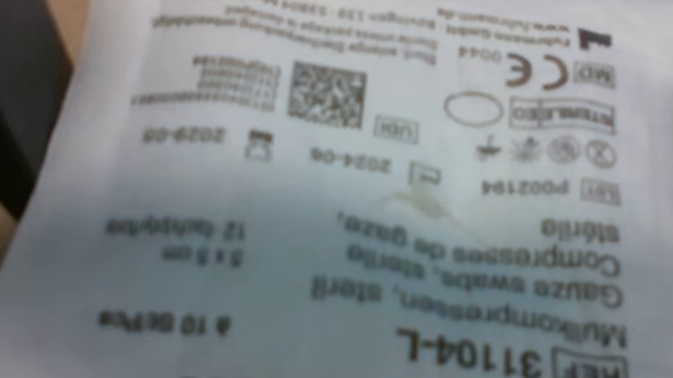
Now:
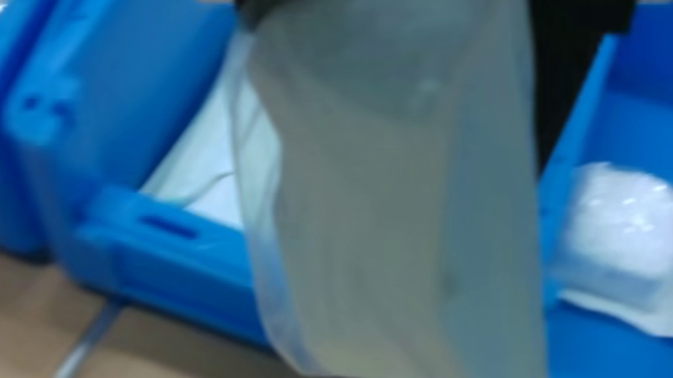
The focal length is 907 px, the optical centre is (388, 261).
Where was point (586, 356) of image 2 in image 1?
out of view
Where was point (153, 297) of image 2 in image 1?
out of view
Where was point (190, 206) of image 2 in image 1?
out of view
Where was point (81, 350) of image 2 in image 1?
out of view
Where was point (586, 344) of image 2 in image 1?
out of view
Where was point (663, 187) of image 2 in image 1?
out of view
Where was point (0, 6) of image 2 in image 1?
out of view
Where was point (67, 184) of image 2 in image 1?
out of view
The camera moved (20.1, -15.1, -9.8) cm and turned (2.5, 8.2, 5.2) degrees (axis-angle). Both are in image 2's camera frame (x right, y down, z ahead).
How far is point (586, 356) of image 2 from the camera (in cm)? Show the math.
Same point in image 1: out of view, so can't triangulate
Depth ≈ 37.3 cm
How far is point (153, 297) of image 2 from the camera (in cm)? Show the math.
Same point in image 1: out of view, so can't triangulate
Depth ≈ 33.8 cm
